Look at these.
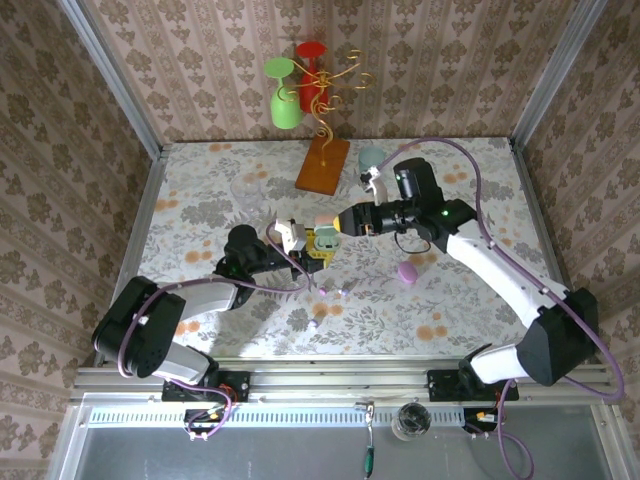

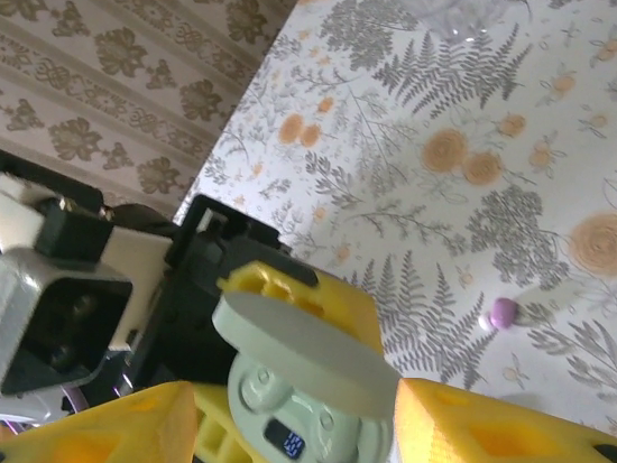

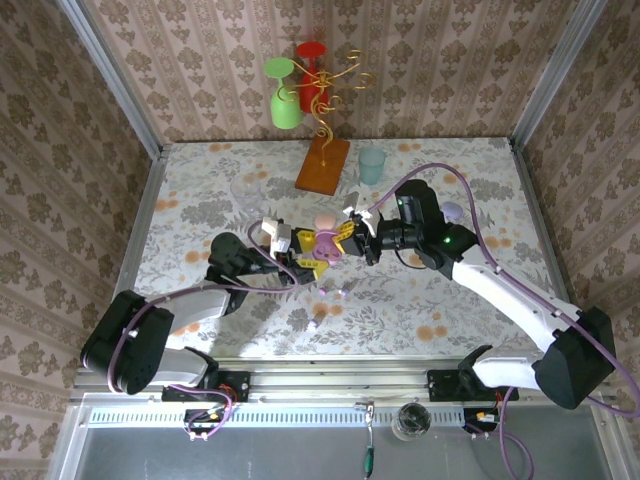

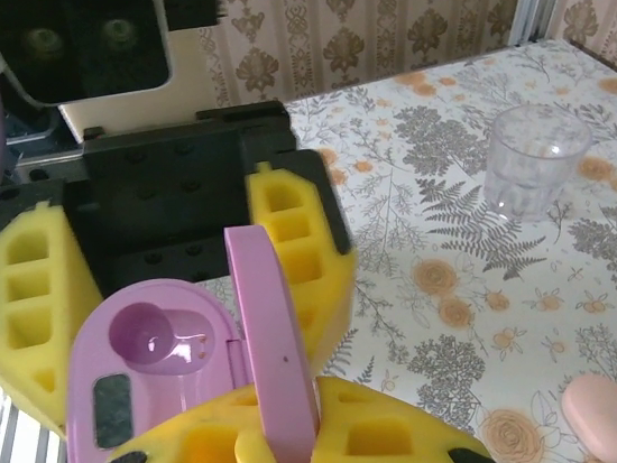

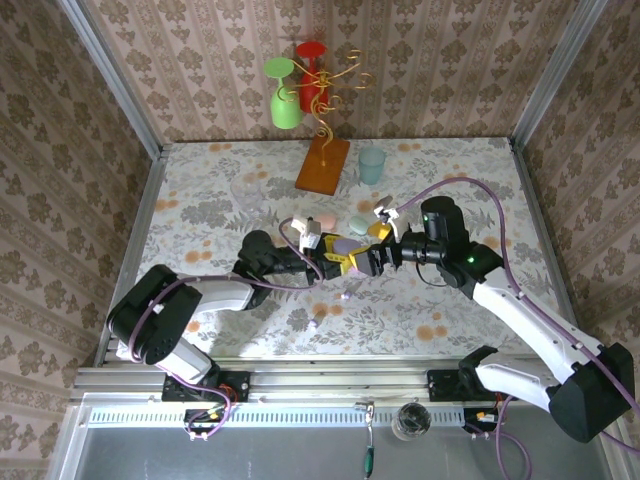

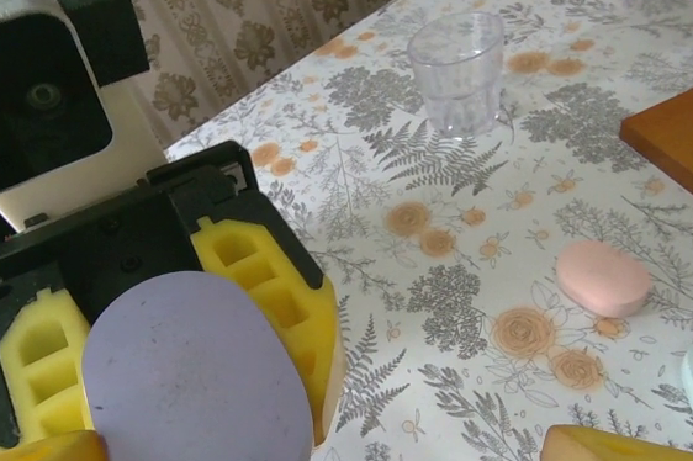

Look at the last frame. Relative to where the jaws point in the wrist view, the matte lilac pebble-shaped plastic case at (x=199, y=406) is 6 millimetres up.
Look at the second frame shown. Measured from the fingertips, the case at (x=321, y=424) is 43 millimetres away.
